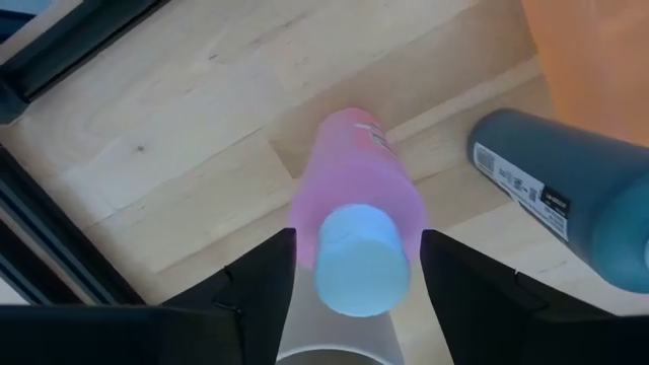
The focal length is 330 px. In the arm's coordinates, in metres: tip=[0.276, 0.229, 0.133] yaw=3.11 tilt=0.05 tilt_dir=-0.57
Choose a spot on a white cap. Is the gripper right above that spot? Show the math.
White cap: pixel (361, 260)
Spot straight below the gripper: (357, 243)
Error right in the picture ≈ 0.000 m
Error up in the picture ≈ 0.007 m, ignoring height (the point only appears below the landing spot because of the viewpoint)
Picture right, in the arm's axes = (cos(yaw), sin(yaw)) = (cos(3.11), sin(3.11)) = (-1.000, 0.032)
Picture up, in the arm's axes = (-sin(yaw), cos(yaw)) = (-0.032, -1.000)
Move = error right × picture right + error up × picture up = 0.000 × (-1.000, 0.032) + 0.007 × (-0.032, -1.000) = (0.000, -0.007) m
Target = tip + move = (0.276, 0.229) + (0.000, -0.007) = (0.276, 0.222) m
Distance to move = √(0.000² + (-0.007)²) = 0.007 m
Lined up (within 0.02 m)? 0.007 < 0.02, so yes
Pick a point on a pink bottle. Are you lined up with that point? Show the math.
Pink bottle: pixel (359, 219)
Spot straight below the gripper: (357, 243)
Error right in the picture ≈ 0.000 m
Error up in the picture ≈ 0.014 m
Picture right, in the arm's axes = (cos(yaw), sin(yaw)) = (cos(3.11), sin(3.11)) = (-1.000, 0.032)
Picture up, in the arm's axes = (-sin(yaw), cos(yaw)) = (-0.032, -1.000)
Move = error right × picture right + error up × picture up = 0.000 × (-1.000, 0.032) + 0.014 × (-0.032, -1.000) = (0.000, -0.014) m
Target = tip + move = (0.276, 0.229) + (0.000, -0.014) = (0.276, 0.215) m
Distance to move = √(0.000² + (-0.014)²) = 0.014 m
Lined up (within 0.02 m)? 0.014 < 0.02, so yes
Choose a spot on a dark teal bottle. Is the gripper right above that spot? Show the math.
Dark teal bottle: pixel (573, 172)
Spot straight below the gripper: (357, 243)
Error right in the picture ≈ 0.089 m
Error up in the picture ≈ 0.016 m
Picture right, in the arm's axes = (cos(yaw), sin(yaw)) = (cos(3.11), sin(3.11)) = (-1.000, 0.032)
Picture up, in the arm's axes = (-sin(yaw), cos(yaw)) = (-0.032, -1.000)
Move = error right × picture right + error up × picture up = 0.089 × (-1.000, 0.032) + 0.016 × (-0.032, -1.000) = (-0.090, -0.013) m
Target = tip + move = (0.276, 0.229) + (-0.090, -0.013) = (0.186, 0.216) m
Distance to move = √((-0.090)² + (-0.013)²) = 0.091 m
Lined up (within 0.02 m)? 0.091 ≥ 0.02, so no
